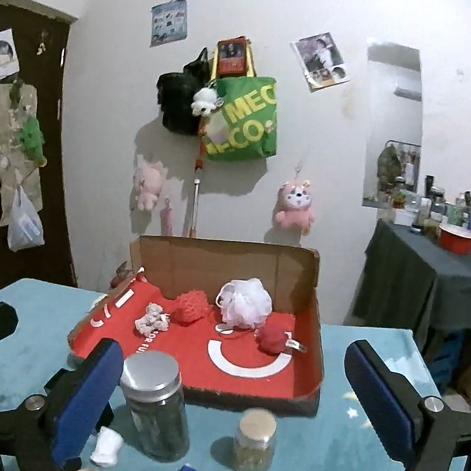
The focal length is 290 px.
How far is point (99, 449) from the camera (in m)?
0.244
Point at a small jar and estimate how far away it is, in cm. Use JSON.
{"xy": [255, 439], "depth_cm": 22.1}
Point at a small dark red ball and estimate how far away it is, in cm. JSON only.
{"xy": [272, 339], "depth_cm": 44.0}
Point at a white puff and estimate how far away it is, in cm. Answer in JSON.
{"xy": [246, 303], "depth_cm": 48.9}
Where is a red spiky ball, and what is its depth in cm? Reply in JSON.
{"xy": [190, 307], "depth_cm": 49.0}
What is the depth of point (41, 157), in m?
1.251
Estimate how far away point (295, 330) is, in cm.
50.4
